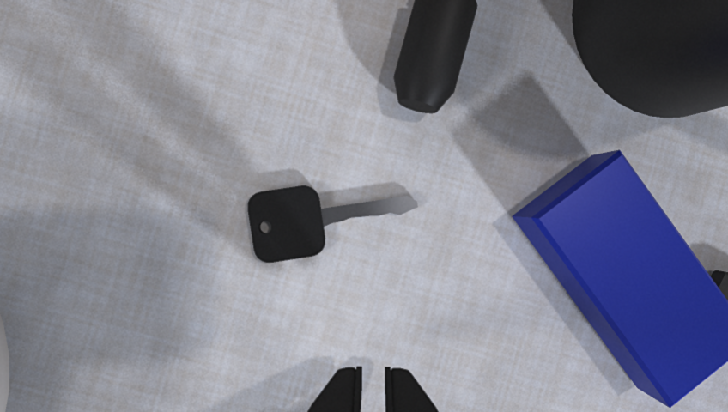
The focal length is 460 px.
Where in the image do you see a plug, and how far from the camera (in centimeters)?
(433, 52), 13.1 centimeters

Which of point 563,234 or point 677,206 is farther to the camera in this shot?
point 677,206

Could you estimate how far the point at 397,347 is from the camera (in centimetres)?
15.0

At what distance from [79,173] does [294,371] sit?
92 millimetres

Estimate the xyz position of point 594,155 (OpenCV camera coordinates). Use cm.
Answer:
(7.5, -1.6, 15.0)

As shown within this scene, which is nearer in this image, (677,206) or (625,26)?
(625,26)

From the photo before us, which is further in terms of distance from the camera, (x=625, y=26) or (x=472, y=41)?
(x=472, y=41)

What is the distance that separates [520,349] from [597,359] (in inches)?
1.05

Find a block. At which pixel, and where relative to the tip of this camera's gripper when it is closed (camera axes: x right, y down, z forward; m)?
(631, 275), offset (0.077, -0.027, 0.006)

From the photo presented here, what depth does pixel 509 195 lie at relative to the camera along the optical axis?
15.2 centimetres

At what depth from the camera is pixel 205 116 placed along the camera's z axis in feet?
0.48

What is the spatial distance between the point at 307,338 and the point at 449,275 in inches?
1.99

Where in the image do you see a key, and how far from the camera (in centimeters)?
(305, 221), 14.5 centimeters

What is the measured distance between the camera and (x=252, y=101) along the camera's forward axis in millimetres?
147

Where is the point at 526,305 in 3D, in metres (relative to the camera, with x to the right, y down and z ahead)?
(0.054, 0.033, 0.153)

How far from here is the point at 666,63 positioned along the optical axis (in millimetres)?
125

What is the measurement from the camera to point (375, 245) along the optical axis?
5.89 inches

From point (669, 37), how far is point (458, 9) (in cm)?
5.5

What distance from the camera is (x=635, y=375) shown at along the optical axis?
14.7cm

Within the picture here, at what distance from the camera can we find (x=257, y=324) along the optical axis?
14.7 centimetres
